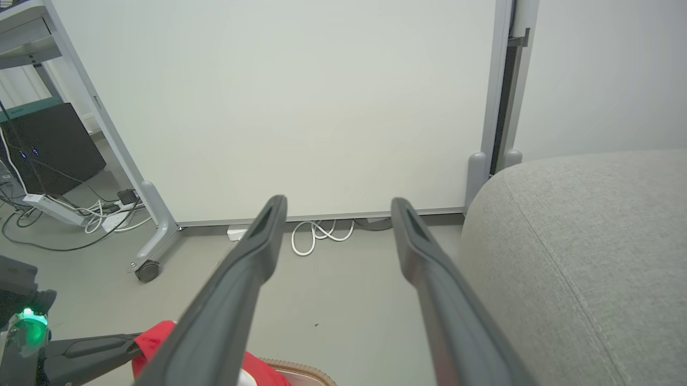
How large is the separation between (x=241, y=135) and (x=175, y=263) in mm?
487

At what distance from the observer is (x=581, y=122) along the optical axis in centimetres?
57.3

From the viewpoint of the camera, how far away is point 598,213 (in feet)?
0.82

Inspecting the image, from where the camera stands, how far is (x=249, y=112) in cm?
65.6

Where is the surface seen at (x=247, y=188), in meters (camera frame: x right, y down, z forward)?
(-0.277, -0.011, 0.784)

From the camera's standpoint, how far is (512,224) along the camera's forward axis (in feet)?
1.00

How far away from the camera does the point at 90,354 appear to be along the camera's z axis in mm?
201

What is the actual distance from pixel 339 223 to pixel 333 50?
52.1cm

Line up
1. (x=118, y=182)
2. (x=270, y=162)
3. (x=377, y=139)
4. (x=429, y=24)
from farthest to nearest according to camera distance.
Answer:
(x=118, y=182) > (x=270, y=162) > (x=377, y=139) > (x=429, y=24)

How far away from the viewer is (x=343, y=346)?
541 mm

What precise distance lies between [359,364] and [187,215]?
2.339ft

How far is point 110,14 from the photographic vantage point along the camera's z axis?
1.859 ft

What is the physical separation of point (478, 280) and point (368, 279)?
1.160 feet

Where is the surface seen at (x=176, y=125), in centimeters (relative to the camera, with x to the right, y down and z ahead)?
(-44.2, -18.1, 69.9)

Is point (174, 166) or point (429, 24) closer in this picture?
point (429, 24)

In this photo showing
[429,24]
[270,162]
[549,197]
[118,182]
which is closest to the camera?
[549,197]

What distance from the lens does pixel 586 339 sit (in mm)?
182

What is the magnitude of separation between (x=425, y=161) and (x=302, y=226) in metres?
0.46

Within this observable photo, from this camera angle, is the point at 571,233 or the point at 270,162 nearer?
the point at 571,233

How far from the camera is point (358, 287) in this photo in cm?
65.8

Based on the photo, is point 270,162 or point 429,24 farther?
point 270,162

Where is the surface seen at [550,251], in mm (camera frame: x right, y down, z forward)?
(204, 58, 248)

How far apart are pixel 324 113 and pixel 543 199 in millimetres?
478
